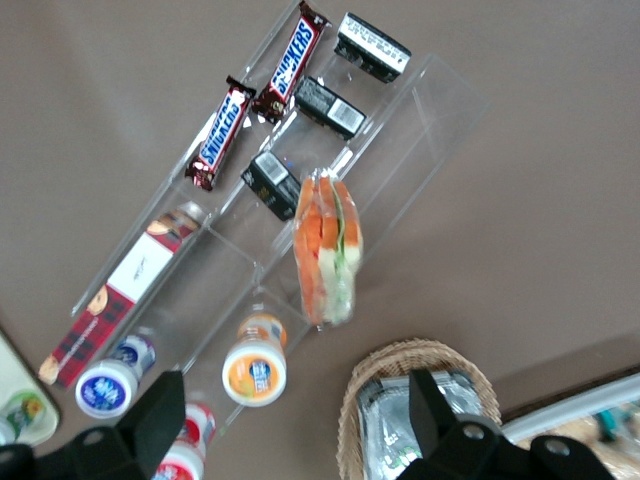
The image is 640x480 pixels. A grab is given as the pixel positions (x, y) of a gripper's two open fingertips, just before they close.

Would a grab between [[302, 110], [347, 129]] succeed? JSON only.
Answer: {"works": false, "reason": "too_narrow"}

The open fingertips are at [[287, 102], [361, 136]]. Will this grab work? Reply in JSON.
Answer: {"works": true}

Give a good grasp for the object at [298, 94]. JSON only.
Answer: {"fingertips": [[313, 133], [340, 90]]}

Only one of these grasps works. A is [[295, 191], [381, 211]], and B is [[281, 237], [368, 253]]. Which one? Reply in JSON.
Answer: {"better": "B", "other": "slips"}

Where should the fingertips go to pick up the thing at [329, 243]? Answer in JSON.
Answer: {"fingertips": [[278, 247], [371, 255]]}

